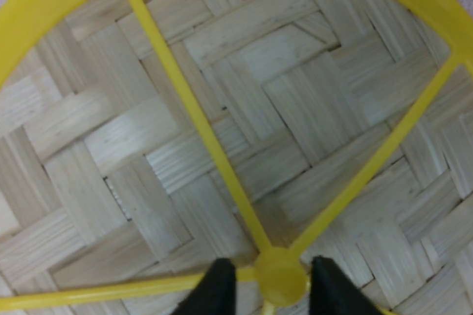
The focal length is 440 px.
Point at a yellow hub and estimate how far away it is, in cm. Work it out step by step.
Pixel: (279, 272)
Edge pixels: (266, 249), (294, 304)
Apparent size = √((294 − 266)² + (304 − 249)²) = 62 px
True size ≈ 1.8 cm
Distance from the camera = focal length × true size ÷ apparent size = 440 × 1.8 ÷ 62 = 12.8 cm
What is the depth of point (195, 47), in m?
0.136
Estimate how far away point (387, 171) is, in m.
0.148
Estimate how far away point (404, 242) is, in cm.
15.2
